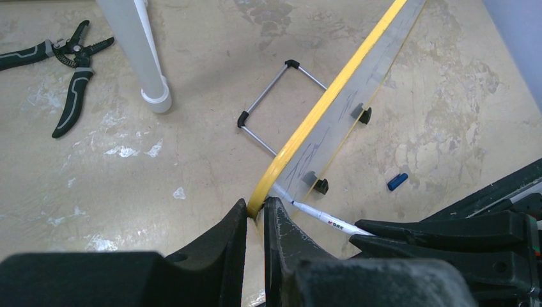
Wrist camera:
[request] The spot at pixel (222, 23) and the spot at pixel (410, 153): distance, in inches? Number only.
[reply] 15.5
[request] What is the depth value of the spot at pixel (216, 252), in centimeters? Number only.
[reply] 7.8
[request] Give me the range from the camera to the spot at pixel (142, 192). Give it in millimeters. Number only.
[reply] 364
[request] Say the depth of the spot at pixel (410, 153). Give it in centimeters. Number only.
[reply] 48.8
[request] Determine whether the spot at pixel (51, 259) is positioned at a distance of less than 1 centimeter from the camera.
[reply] Nope.
